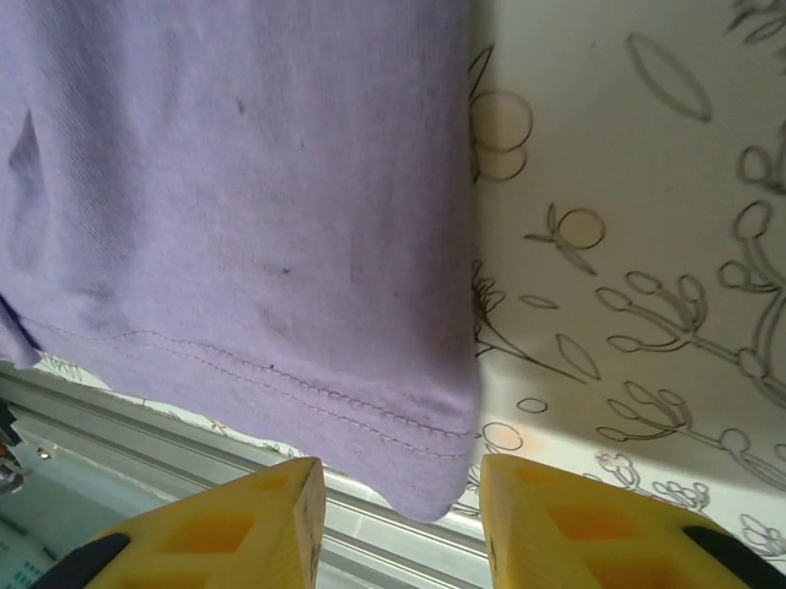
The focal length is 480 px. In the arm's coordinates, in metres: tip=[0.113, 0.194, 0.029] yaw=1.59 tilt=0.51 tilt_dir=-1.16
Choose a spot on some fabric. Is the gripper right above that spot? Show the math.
Fabric: at (236, 177)
Where the gripper would land: (437, 414)
Error right in the image ≈ -0.044 m
Error up in the image ≈ 0.048 m
Image right, in the arm's axes = (cos(yaw), sin(yaw)) = (cos(1.59), sin(1.59)) = (-0.019, 1.000)
Image up, in the arm's axes = (-sin(yaw), cos(yaw)) = (-1.000, -0.019)
Move = error right × image right + error up × image up = -0.044 × (-0.019, 1.000) + 0.048 × (-1.000, -0.019) = (-0.047, -0.045) m
Target = tip + move = (0.113, 0.194) + (-0.047, -0.045) = (0.066, 0.149) m
Length of the move = √((-0.047)² + (-0.045)²) = 0.065 m
Lined up (within 0.02 m)? 0.065 ≥ 0.02, so no
